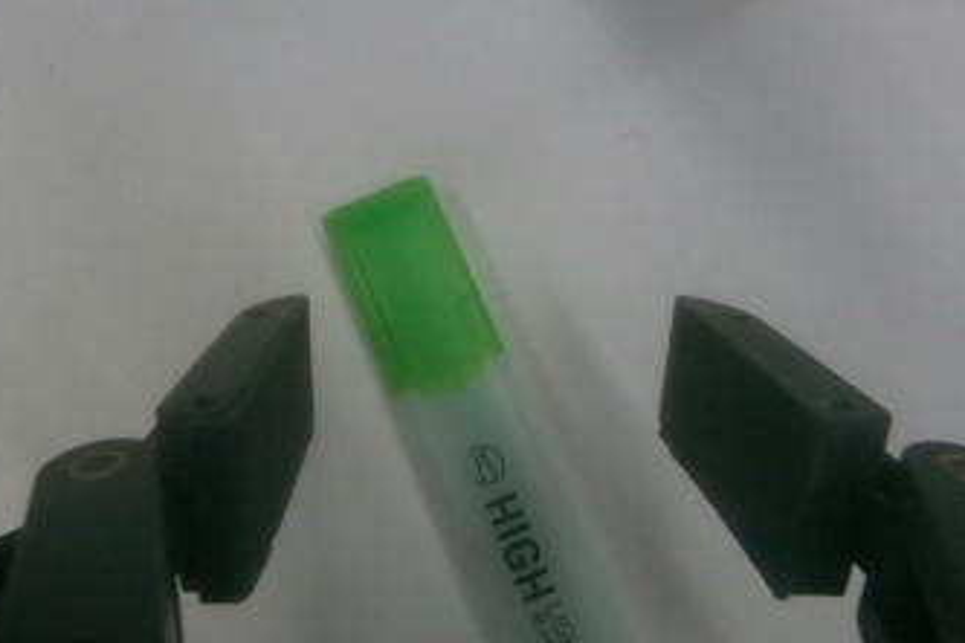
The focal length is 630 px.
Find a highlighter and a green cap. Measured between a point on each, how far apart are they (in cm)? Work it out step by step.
Highlighter: pixel (528, 563), depth: about 11.5 cm
Green cap: pixel (412, 288), depth: about 12.4 cm
Gap across the image: about 5.5 cm
Depth gap = 12.4 - 11.5 = 0.9 cm
Straight-line distance = sqrt(gap across the image^2 + depth gap^2) = sqrt(5.5^2 + 0.9^2) = 5.6 cm
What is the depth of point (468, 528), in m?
0.121
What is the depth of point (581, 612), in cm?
11.3
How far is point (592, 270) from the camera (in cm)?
13.8
